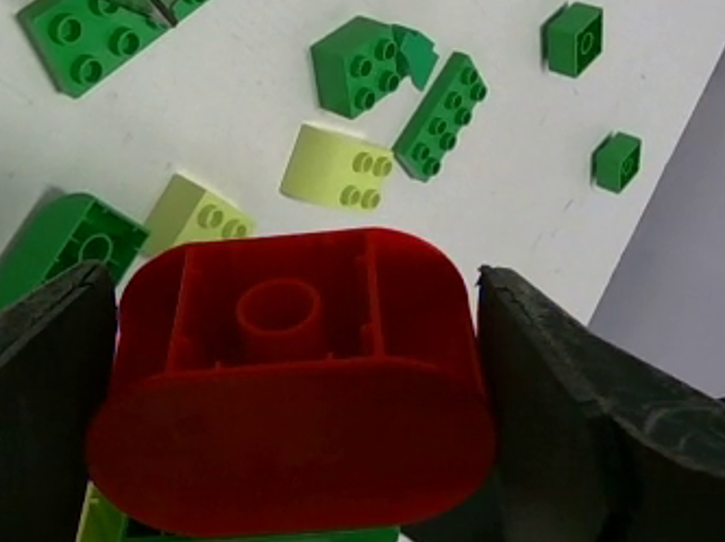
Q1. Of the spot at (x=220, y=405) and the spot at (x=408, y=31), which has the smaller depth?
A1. spot at (x=220, y=405)

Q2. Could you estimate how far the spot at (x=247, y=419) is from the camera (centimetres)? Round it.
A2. 12

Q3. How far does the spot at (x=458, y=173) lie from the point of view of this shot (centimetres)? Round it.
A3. 49

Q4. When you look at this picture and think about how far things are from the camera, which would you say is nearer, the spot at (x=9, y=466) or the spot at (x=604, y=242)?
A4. spot at (x=9, y=466)

